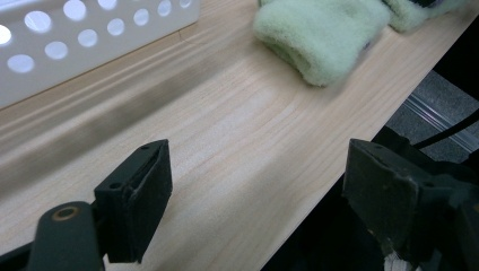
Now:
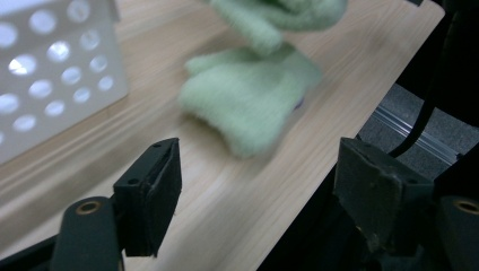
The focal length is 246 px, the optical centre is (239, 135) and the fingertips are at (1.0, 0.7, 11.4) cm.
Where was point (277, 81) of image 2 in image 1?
[351, 14]
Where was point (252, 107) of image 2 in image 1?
[330, 35]
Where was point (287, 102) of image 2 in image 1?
[360, 36]
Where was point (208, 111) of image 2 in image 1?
[290, 32]
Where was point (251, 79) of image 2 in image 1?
[327, 9]
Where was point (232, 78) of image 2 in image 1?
[309, 5]
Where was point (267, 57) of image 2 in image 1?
out of view
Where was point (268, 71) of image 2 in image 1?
[344, 3]
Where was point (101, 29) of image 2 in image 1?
out of view
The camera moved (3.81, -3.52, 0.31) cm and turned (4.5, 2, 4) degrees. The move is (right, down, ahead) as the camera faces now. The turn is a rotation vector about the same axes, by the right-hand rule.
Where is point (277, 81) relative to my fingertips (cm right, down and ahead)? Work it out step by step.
Match in image 1: (351, 14)
Lens distortion: small
Corrected for the turn = (351, 14) rotated by (-4.5, -2, -4) degrees = (330, 32)
Shift in x = 330 − 277 = 53 px
Pixels from centre = 330 − 239 = 91 px
Depth = (focal length × move right − pixels from centre × move ahead) / shift = (246 × 3.81 − 91 × 0.31) / 53 = (937.26 − 28.21) / 53 = 909.05 / 53 = 17.2 cm
Right of the camera = (x − centre x) × depth / focal length = (277 − 239) × 17.2 / 246 = 2.7 cm
Down from the camera = (y − centre y) × depth / focal length = (81 − 135) × 17.2 / 246 = -3.8 cm
Offset = (right, down, depth) − fingertips = (2.7, -3.8, 17.2) − (1.0, 0.7, 11.4) = (1.7, -4.5, 5.8) cm
Between the fingers? no
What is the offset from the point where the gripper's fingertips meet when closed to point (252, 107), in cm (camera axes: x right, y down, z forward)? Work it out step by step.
Match in image 1: (330, 35)
Lens distortion: small
Corrected for the turn = (330, 35) rotated by (-4.5, -2, -4) degrees = (312, 52)
Shift in x = 312 − 252 = 60 px
Pixels from centre = 312 − 239 = 73 px
Depth = (focal length × move right − pixels from centre × move ahead) / shift = (246 × 3.81 − 73 × 0.31) / 60 = (937.26 − 22.63) / 60 = 914.63 / 60 = 15.2 cm
Right of the camera = (x − centre x) × depth / focal length = (252 − 239) × 15.2 / 246 = 0.8 cm
Down from the camera = (y − centre y) × depth / focal length = (107 − 135) × 15.2 / 246 = -1.7 cm
Offset = (right, down, depth) − fingertips = (0.8, -1.7, 15.2) − (1.0, 0.7, 11.4) = (-0.2, -2.4, 3.8) cm
Between the fingers? no
